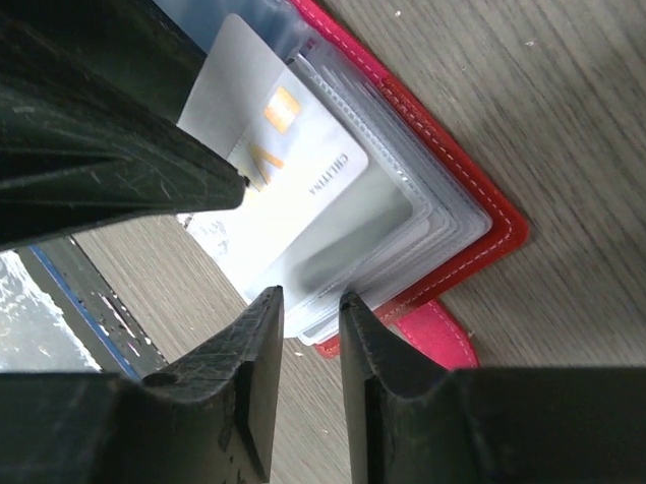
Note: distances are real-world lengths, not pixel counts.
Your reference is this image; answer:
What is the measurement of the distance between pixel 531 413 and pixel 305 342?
0.428 feet

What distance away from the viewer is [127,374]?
33.1 centimetres

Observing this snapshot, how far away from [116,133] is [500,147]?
0.302 ft

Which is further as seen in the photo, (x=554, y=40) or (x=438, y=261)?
(x=438, y=261)

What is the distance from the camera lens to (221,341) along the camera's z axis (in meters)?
0.10

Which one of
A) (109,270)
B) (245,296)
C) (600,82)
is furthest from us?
(109,270)

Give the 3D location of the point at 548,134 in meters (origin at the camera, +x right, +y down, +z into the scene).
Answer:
(0.054, -0.026, 0.105)

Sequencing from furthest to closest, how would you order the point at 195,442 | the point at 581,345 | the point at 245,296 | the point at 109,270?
the point at 109,270
the point at 245,296
the point at 581,345
the point at 195,442

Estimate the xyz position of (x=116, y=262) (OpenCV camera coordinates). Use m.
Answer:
(-0.125, 0.013, 0.264)

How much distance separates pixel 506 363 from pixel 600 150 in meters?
0.07

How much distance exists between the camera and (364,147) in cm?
11.5

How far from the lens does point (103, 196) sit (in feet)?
0.38

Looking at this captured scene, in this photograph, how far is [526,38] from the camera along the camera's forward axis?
0.323 ft

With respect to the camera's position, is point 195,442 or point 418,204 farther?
point 418,204

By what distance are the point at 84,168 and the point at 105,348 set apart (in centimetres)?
27.8

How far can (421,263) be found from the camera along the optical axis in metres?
0.13

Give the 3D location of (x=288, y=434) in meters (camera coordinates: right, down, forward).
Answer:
(-0.020, 0.109, 0.247)

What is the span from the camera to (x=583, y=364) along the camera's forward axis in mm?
127

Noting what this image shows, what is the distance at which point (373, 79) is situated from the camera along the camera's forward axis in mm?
119

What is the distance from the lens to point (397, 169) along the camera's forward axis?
113mm

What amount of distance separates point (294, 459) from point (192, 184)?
200 millimetres

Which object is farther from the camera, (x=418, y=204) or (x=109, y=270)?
(x=109, y=270)
